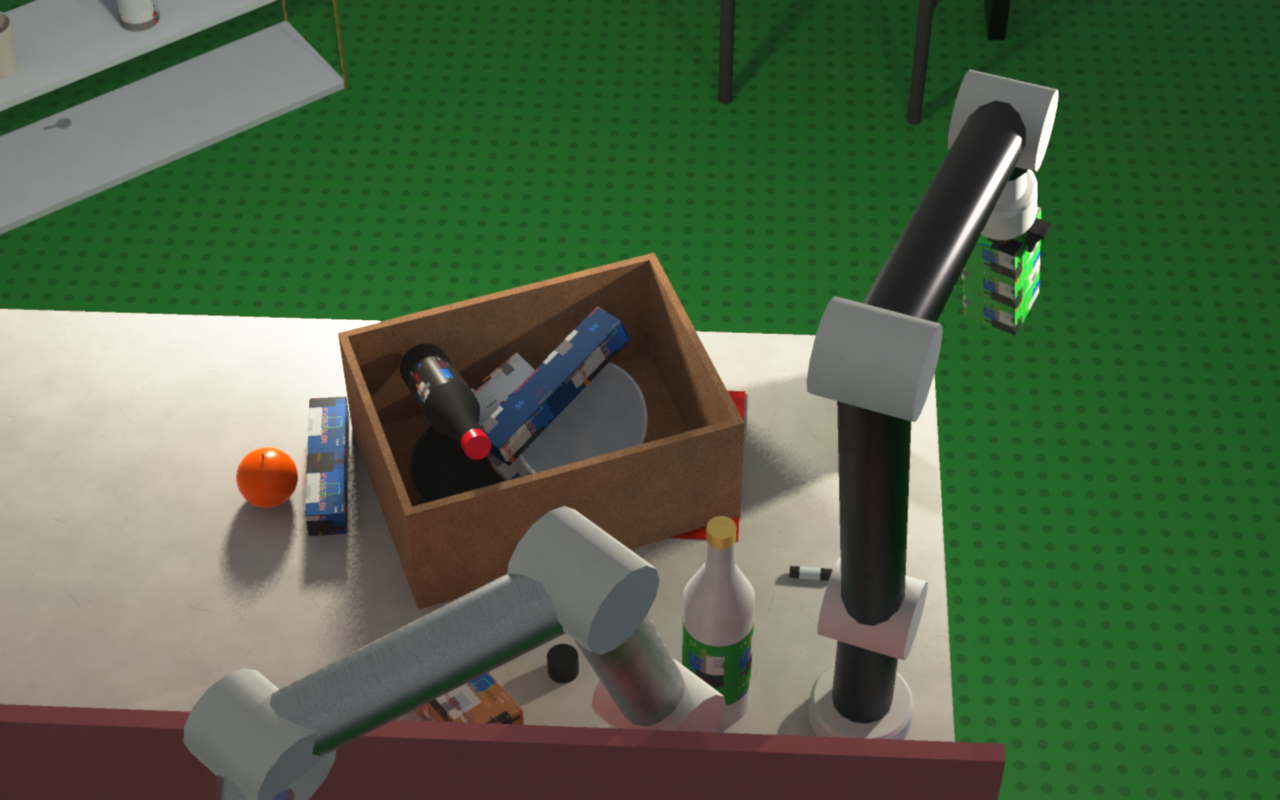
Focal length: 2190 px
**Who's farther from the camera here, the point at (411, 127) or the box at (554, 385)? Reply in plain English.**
As for the point at (411, 127) and the box at (554, 385), the farther away is the point at (411, 127).

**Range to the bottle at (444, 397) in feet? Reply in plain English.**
The bottle at (444, 397) lies at roughly 8.2 ft from the camera.

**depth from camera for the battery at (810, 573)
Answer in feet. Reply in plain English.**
The camera sees the battery at (810, 573) at a depth of 8.4 ft.

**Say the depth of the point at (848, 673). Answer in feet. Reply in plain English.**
Looking through the camera, the point at (848, 673) is about 7.6 ft away.

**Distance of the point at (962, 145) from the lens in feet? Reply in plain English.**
The point at (962, 145) lies at roughly 7.1 ft from the camera.

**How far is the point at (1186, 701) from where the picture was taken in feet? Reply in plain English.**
From the viewpoint of this photo, the point at (1186, 701) is 11.2 ft away.

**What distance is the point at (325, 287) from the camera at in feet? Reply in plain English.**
The scene depth at the point at (325, 287) is 13.3 ft.

